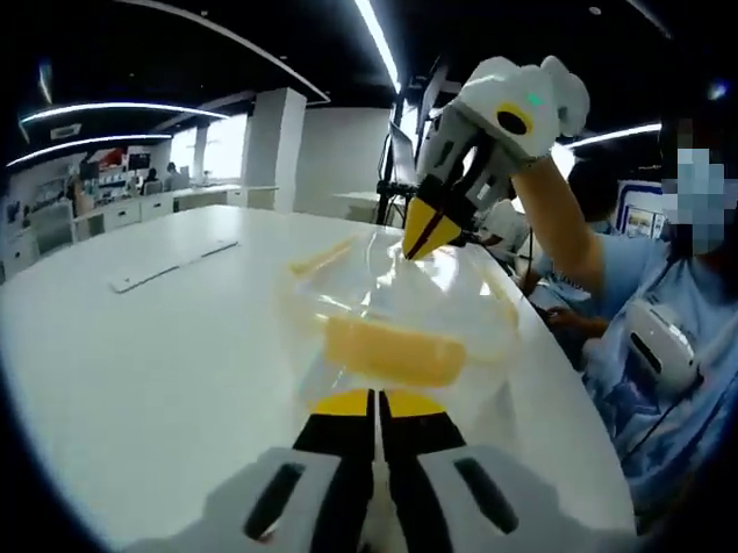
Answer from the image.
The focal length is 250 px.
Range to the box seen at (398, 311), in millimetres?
~289 millimetres

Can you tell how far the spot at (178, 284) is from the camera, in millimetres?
~274 millimetres

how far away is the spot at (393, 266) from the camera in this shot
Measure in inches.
~17.5 inches

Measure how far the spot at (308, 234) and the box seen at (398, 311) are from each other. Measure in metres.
~0.397 metres

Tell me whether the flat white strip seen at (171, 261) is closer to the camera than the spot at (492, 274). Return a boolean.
true

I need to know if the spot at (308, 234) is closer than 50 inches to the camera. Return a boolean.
true

